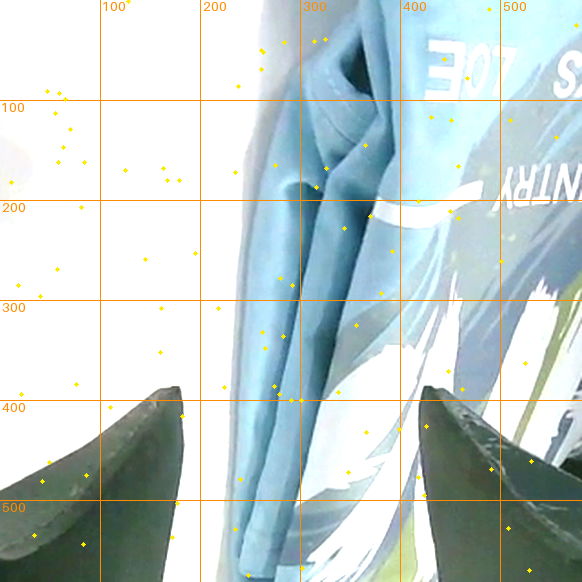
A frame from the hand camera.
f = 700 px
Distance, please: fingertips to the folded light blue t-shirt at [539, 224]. 102 mm.
